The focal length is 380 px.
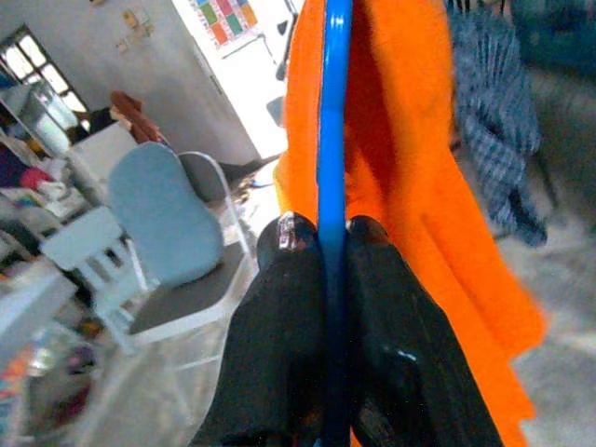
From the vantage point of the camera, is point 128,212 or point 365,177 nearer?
point 365,177

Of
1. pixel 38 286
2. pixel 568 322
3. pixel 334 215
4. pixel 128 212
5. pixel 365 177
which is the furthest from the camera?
pixel 128 212

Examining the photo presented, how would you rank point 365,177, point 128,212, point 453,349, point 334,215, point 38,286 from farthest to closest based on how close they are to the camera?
point 128,212 → point 38,286 → point 365,177 → point 334,215 → point 453,349

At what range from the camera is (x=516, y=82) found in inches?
25.77

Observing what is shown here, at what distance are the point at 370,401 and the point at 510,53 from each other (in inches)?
29.56

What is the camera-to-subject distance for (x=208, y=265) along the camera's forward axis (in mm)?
1056

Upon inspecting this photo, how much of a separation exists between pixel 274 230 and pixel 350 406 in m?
0.039

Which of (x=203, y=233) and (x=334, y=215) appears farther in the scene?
(x=203, y=233)

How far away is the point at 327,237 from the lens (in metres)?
0.084

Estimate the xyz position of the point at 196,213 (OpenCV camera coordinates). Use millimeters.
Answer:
(-276, -15, 1045)

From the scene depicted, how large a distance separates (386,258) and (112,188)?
3.872 feet

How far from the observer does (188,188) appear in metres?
1.065

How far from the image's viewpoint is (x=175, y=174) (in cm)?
105.7

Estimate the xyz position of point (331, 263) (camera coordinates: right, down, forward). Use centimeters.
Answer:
(0.8, 1.0, 8.3)

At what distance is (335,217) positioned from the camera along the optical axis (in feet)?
0.281

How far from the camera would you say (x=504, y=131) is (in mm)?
661

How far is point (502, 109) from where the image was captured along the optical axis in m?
0.649

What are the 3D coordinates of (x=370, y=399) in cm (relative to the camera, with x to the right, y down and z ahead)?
(1.2, 3.0, 6.3)

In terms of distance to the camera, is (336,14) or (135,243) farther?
(135,243)

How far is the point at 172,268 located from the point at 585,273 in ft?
3.539

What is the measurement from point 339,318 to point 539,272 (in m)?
1.132

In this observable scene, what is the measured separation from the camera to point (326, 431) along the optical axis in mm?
69

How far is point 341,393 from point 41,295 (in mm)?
740
